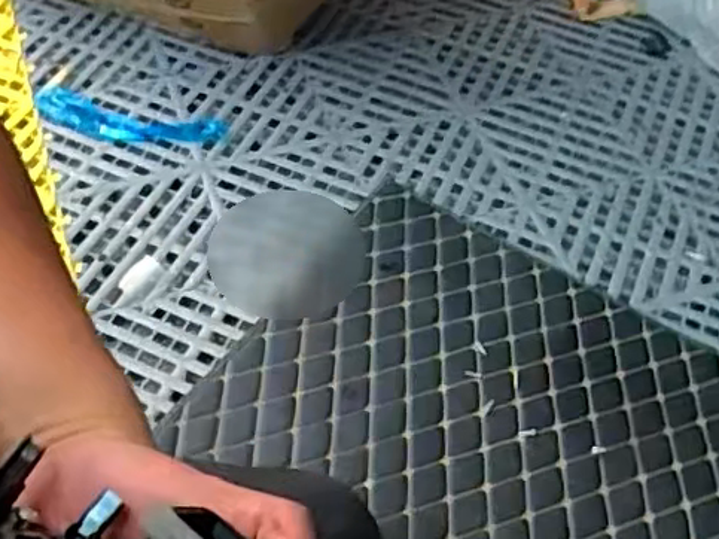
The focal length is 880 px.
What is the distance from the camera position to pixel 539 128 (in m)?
1.317

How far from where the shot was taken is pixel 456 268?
1.125m

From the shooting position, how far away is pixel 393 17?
1.479 m

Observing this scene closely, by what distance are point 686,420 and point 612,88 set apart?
58.8 cm

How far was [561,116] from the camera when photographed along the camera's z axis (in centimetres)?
133.5

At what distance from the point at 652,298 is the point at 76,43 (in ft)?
3.135

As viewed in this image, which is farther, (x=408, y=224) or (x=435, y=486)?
(x=408, y=224)

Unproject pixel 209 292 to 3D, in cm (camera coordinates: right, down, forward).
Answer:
(-18.7, 2.9, 108.1)

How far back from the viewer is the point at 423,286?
1106 mm

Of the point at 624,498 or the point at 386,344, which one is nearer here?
the point at 624,498

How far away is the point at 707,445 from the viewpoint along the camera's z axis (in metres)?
0.991

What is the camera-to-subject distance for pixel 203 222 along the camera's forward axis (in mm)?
1160

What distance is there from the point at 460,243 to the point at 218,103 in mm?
436

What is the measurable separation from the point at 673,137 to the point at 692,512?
0.615 meters

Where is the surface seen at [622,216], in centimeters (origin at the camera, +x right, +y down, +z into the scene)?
(36.1, -7.3, 121.6)

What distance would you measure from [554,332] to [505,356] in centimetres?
7.3

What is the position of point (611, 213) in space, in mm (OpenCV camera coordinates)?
(345, -77, 1214)

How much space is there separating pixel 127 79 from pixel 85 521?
115.9cm

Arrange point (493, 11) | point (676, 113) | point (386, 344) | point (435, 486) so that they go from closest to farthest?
point (435, 486) → point (386, 344) → point (676, 113) → point (493, 11)

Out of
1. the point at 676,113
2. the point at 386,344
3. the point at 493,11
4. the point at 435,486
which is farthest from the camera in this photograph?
the point at 493,11

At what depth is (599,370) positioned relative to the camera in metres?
1.039

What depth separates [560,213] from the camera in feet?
3.998

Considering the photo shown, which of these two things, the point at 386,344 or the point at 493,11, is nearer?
the point at 386,344
